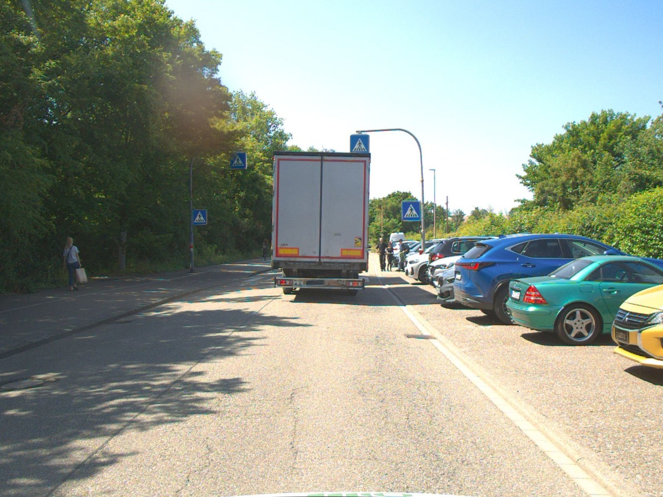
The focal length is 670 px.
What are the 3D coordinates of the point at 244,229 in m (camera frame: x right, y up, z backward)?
(-7.65, 1.61, -58.86)

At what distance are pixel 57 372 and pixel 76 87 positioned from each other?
622 inches

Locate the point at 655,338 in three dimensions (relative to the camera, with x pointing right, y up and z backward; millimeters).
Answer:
(3460, -917, -7192)

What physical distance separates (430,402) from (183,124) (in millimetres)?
25531

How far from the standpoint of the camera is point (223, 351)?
9.33 metres

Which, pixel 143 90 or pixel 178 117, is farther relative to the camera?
pixel 178 117

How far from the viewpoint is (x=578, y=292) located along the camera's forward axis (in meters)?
10.2

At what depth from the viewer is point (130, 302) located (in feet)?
57.8

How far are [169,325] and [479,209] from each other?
3959cm

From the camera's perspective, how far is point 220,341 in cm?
1033

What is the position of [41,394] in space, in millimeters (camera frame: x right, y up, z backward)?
(-2995, -1433, -6887)

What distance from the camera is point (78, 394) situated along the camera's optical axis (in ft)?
22.3

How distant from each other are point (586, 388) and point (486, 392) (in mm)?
1059

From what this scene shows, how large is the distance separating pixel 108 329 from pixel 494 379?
8.03m

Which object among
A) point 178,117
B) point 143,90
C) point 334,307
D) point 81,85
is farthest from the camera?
point 178,117

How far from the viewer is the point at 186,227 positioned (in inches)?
1631

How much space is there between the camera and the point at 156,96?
90.4ft

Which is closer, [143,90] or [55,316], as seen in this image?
[55,316]

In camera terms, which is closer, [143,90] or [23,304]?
[23,304]

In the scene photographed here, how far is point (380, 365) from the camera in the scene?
28.5ft

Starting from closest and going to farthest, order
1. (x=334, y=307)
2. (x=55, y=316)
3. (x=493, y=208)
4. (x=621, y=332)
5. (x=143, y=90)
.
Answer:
(x=621, y=332) → (x=55, y=316) → (x=334, y=307) → (x=143, y=90) → (x=493, y=208)

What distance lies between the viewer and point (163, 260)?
35843 mm

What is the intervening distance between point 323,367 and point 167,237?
28205mm
